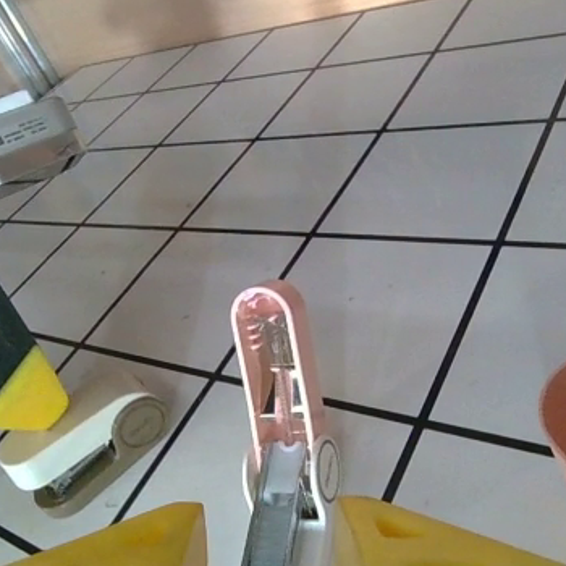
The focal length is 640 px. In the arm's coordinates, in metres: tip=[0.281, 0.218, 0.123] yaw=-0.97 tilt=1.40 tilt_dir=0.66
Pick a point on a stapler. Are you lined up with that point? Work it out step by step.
Stapler: pixel (291, 464)
Where the gripper would land if lowered straight down: below the picture
Error right in the picture ≈ -0.024 m
Error up in the picture ≈ 0.085 m
Picture right, in the arm's axes = (cos(yaw), sin(yaw)) = (cos(-0.97), sin(-0.97)) = (0.565, -0.825)
Picture up, in the arm's axes = (-sin(yaw), cos(yaw)) = (0.825, 0.565)
Move = error right * picture right + error up * picture up = -0.024 * (0.565, -0.825) + 0.085 * (0.825, 0.565) = (0.057, 0.068) m
New position = tip + move = (0.281, 0.218) + (0.057, 0.068) = (0.338, 0.286) m
Distance to move = sqrt(0.057^2 + 0.068^2) = 0.089 m
Lined up (within 0.02 m)? 0.089 >= 0.02, so no
